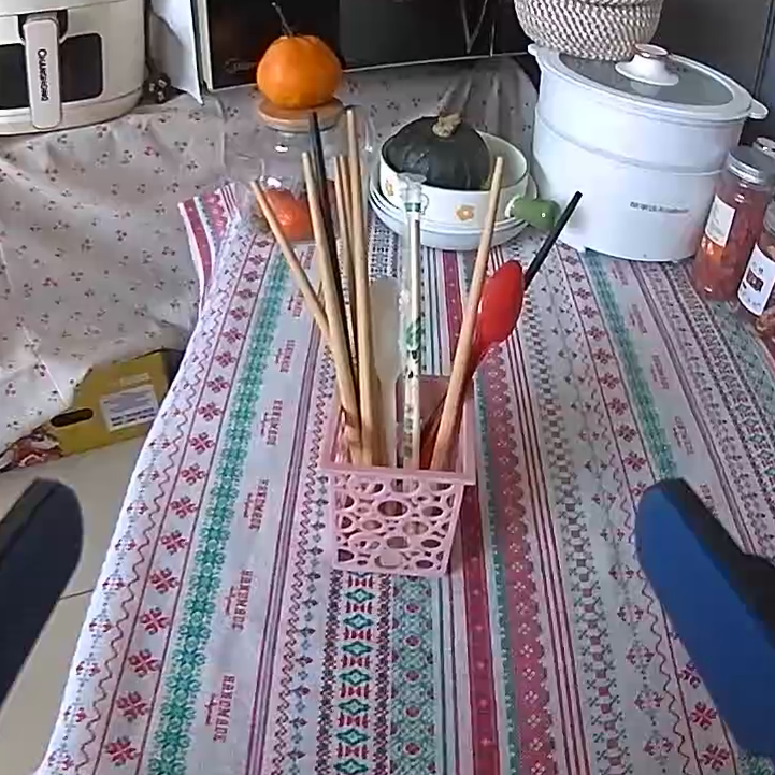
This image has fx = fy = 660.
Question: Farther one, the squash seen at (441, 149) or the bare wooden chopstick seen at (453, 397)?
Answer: The squash

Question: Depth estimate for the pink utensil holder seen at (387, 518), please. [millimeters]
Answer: 336 mm

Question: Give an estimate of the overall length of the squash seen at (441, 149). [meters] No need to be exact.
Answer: 0.11 m

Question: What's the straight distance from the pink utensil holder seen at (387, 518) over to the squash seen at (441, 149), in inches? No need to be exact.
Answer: 15 in

